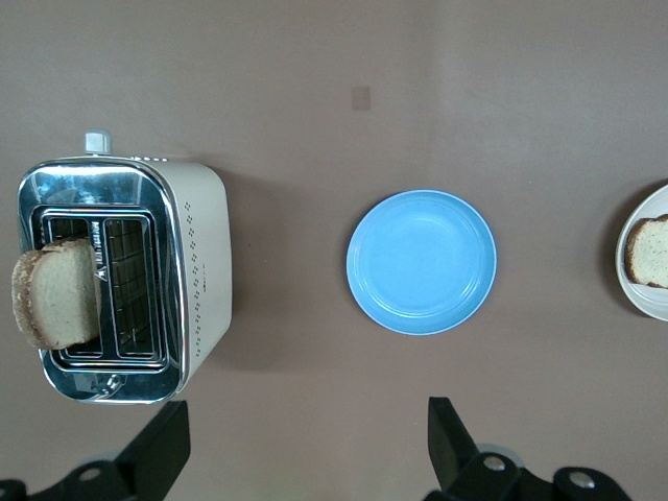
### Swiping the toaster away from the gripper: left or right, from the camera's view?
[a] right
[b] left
[b]

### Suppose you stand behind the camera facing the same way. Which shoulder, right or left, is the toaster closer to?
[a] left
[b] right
[a]

